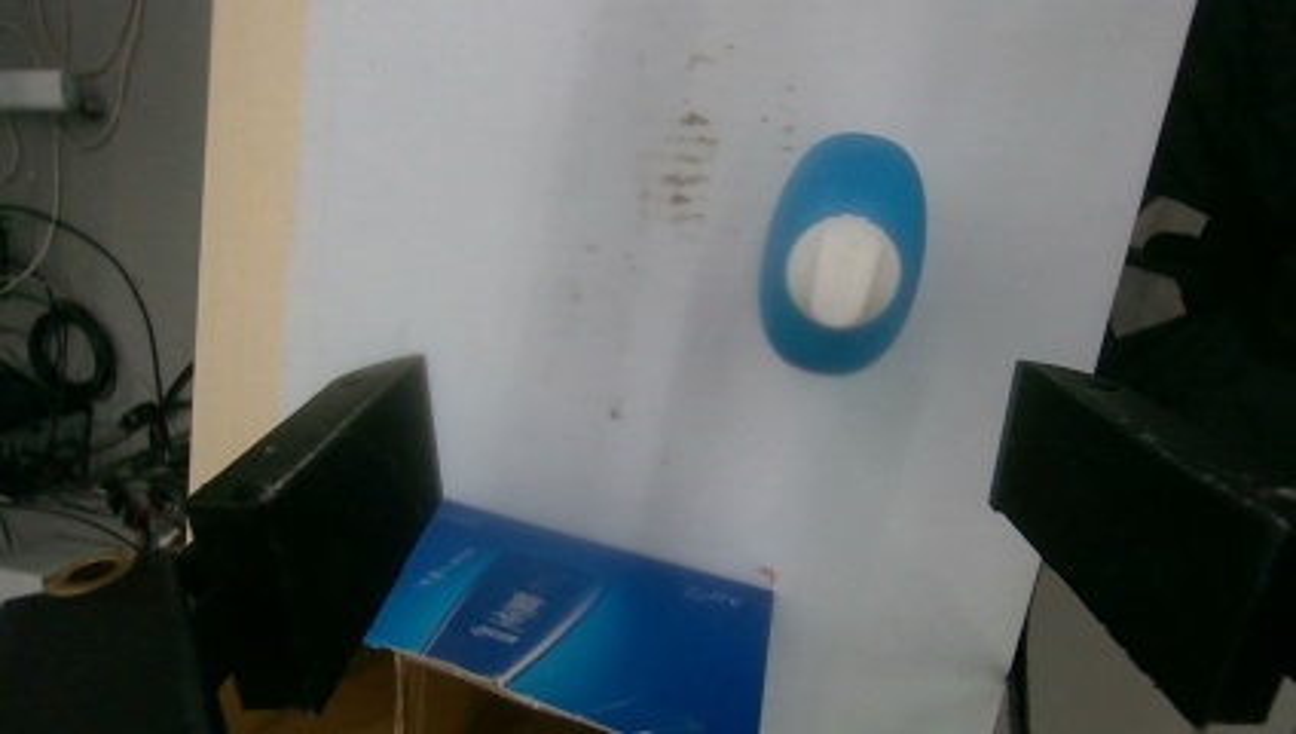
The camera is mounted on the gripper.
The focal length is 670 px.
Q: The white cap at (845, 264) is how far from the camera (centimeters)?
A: Approximately 19.0 cm.
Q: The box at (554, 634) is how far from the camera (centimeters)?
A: Approximately 31.7 cm.
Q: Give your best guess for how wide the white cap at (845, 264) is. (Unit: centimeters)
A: 3.2 cm, roughly.
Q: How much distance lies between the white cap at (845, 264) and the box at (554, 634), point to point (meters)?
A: Straight line: 0.226 m.
